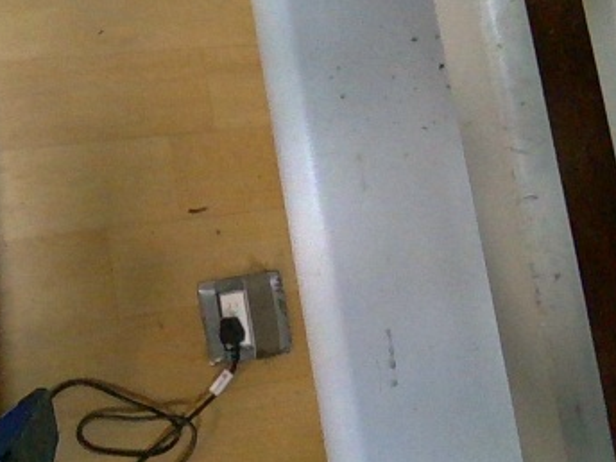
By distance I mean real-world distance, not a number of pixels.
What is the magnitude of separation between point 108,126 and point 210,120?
145mm

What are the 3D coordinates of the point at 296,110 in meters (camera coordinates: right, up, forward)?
(-0.005, 0.045, 0.266)

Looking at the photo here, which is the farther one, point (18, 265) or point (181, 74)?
point (181, 74)

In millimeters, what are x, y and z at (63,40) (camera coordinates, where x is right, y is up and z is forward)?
(-346, 270, 999)

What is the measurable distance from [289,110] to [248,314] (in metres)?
0.754

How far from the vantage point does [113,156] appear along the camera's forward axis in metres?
0.998

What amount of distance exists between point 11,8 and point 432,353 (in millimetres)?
929

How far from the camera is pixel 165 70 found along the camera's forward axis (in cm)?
103.1

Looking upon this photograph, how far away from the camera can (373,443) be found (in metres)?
0.256

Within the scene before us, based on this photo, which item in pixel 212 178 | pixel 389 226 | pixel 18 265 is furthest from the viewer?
pixel 212 178

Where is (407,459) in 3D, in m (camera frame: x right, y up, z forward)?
(0.036, -0.083, 0.258)

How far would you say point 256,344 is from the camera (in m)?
0.996

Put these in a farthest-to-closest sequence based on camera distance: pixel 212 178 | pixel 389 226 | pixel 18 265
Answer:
pixel 212 178 > pixel 18 265 > pixel 389 226

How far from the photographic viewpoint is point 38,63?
987 millimetres

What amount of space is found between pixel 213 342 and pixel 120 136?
12.59 inches

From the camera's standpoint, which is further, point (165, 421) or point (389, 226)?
point (165, 421)

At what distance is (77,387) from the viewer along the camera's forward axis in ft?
3.126

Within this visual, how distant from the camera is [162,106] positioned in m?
1.023

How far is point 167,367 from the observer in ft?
3.234

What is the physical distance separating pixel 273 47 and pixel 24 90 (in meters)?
0.815

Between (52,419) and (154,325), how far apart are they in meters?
0.913

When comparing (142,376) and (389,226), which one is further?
(142,376)

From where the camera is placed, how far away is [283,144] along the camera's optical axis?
26.7 centimetres
